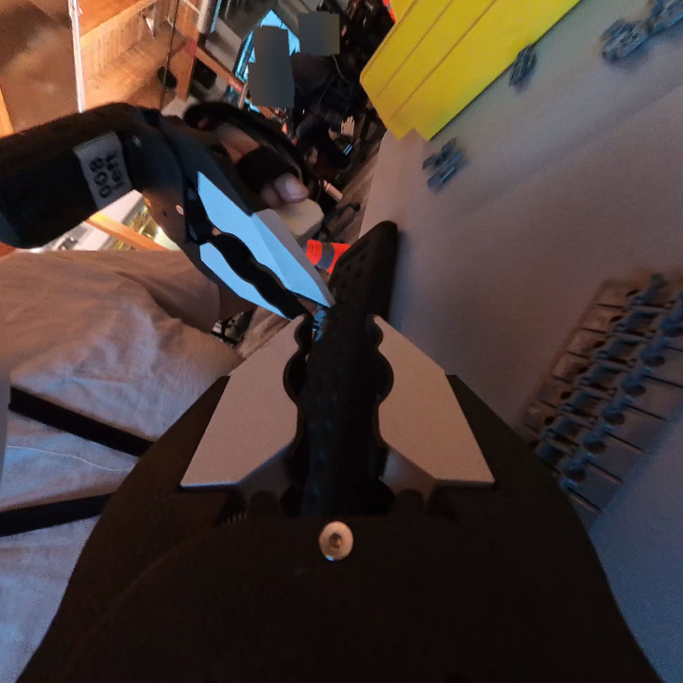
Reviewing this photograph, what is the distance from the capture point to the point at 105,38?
3.77 metres

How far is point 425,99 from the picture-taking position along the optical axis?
296mm

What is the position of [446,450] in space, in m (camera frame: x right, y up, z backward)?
(0.026, -0.027, -0.070)

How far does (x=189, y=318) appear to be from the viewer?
35.9 centimetres

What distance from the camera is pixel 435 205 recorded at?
26.6 cm

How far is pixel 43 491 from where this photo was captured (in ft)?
0.68

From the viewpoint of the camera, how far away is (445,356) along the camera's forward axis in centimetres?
18.0

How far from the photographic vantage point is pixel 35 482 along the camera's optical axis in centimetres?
20.6

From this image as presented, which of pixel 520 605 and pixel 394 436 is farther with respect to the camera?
pixel 394 436

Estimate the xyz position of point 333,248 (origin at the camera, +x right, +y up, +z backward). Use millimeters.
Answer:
(-37, 410, -1262)

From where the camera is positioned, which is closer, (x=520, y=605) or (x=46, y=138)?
(x=520, y=605)

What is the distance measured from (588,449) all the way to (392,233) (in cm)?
23.5

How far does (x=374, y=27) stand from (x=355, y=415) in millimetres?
5088

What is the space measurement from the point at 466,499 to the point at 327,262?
1.25 m

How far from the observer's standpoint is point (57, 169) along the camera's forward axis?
0.479 ft

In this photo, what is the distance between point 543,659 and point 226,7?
299.79 inches

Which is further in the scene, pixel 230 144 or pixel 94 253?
pixel 94 253
